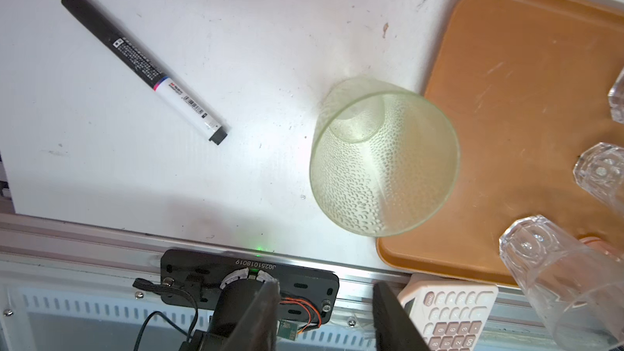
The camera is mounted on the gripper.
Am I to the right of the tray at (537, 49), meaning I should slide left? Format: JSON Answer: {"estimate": false}
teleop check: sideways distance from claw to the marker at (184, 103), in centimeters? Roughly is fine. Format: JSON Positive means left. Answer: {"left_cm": 12}
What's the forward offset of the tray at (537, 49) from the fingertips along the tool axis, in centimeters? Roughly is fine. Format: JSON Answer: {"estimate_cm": 17}
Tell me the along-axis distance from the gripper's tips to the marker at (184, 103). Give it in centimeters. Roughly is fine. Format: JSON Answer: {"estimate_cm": 15}
